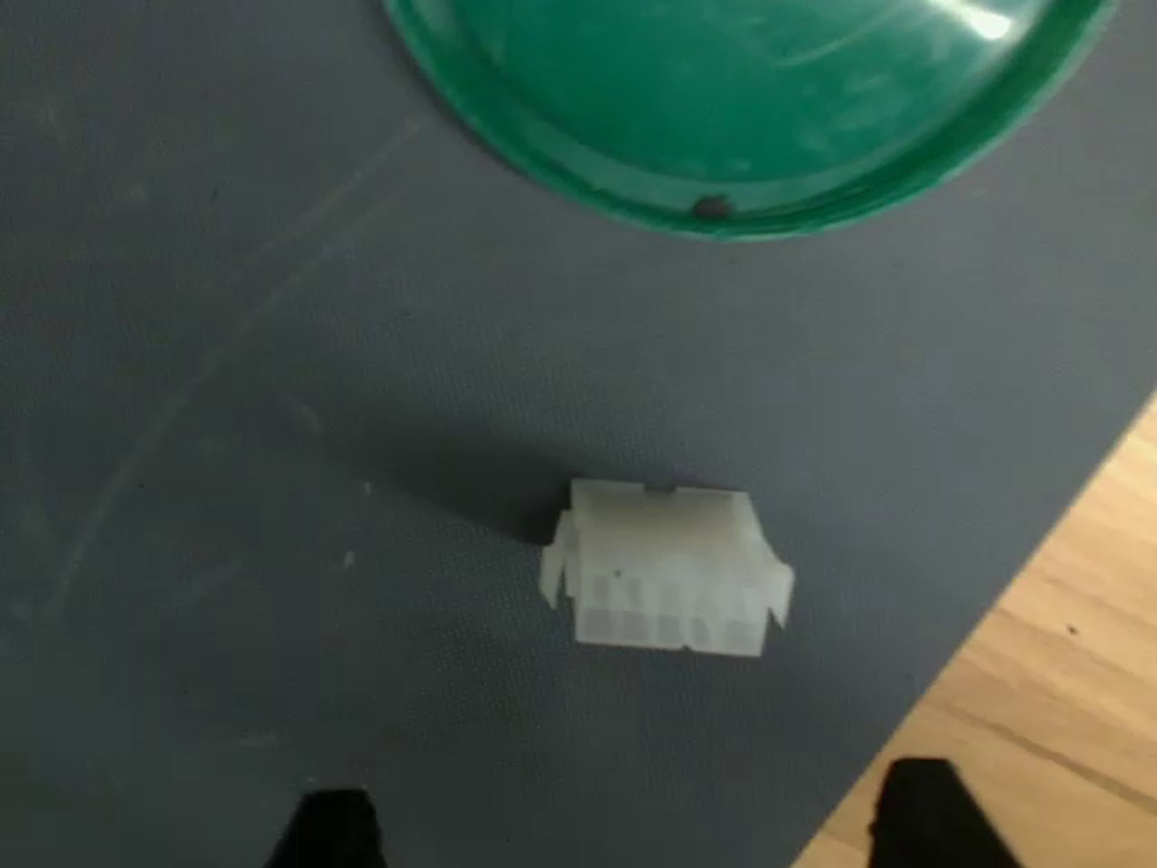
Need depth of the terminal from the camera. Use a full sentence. The camera is separated from the terminal by 0.127m.
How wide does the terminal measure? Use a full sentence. Edge to edge, the terminal spans 0.031m.
